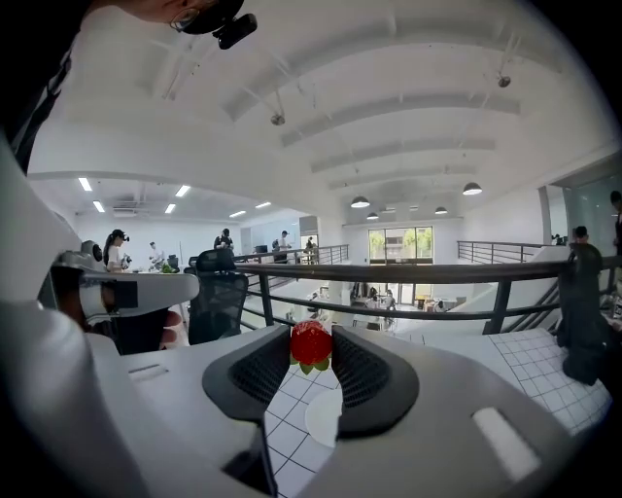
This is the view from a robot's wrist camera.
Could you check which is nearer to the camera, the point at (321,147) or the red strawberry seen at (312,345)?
The red strawberry seen at (312,345).
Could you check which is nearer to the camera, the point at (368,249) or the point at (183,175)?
The point at (183,175).
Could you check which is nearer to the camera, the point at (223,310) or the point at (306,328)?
The point at (306,328).
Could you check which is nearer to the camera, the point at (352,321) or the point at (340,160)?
The point at (340,160).
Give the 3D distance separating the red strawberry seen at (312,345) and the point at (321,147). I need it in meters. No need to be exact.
4.3 m.
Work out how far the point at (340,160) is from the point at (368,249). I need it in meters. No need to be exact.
4.0 m.
